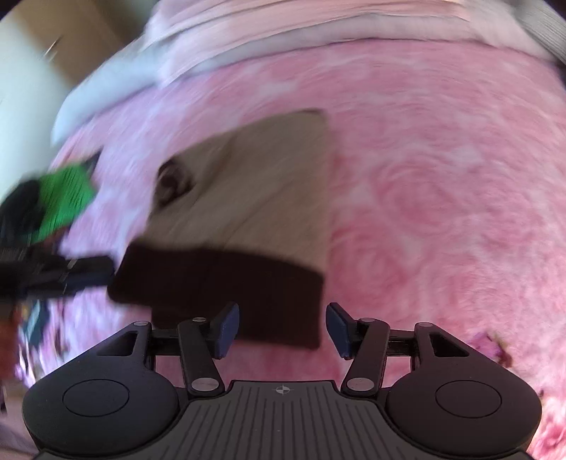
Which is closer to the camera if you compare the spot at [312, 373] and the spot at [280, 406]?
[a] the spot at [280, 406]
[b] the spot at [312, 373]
a
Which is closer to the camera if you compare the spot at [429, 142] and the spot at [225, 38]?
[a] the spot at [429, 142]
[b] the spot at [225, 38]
a
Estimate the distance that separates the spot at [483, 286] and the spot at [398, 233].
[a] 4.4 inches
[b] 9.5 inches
a
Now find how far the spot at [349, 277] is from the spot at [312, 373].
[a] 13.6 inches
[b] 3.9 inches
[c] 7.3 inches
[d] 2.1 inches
b
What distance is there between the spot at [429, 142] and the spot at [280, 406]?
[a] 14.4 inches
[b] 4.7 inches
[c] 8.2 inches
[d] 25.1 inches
a
